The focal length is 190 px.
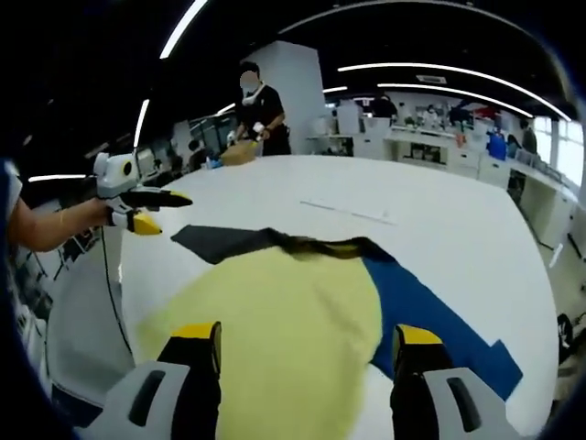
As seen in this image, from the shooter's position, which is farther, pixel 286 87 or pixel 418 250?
pixel 286 87

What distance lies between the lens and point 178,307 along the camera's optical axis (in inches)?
11.39

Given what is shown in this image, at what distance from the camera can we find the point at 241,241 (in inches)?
16.96

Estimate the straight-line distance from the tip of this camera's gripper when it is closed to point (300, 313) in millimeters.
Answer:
137

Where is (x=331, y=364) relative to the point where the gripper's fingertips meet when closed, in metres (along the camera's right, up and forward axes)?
(0.022, -0.094, 0.060)

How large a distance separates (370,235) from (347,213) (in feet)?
0.367

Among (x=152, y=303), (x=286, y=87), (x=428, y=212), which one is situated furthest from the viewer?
(x=286, y=87)

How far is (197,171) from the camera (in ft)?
5.081

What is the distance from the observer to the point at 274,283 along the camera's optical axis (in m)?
0.311

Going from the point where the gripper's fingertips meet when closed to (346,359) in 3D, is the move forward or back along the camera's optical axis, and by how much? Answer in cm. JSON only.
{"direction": "forward", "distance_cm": 6.2}

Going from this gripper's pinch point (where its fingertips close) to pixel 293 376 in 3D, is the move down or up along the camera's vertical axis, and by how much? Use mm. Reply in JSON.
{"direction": "down", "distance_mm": 108}

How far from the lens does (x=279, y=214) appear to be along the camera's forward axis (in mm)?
518

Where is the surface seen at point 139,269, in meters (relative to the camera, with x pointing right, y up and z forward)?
(-0.464, -0.098, 0.403)

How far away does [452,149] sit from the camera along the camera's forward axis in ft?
4.780

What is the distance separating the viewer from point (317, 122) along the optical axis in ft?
8.000

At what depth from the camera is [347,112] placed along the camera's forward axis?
206.6 cm

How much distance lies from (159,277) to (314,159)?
3.172 ft

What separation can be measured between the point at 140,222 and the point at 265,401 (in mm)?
280

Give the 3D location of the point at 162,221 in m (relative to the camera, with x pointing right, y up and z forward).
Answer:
(-0.592, 0.060, 0.666)

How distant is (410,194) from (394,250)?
0.962 ft

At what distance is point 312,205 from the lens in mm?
543

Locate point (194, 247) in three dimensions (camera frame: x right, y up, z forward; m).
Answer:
(-0.282, -0.030, 0.451)

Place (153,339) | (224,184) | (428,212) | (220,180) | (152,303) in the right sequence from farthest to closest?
(220,180) → (224,184) → (428,212) → (152,303) → (153,339)

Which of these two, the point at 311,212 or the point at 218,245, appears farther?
the point at 311,212

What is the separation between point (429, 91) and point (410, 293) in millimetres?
5939

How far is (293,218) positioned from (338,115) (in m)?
2.303

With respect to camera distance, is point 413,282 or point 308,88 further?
point 308,88
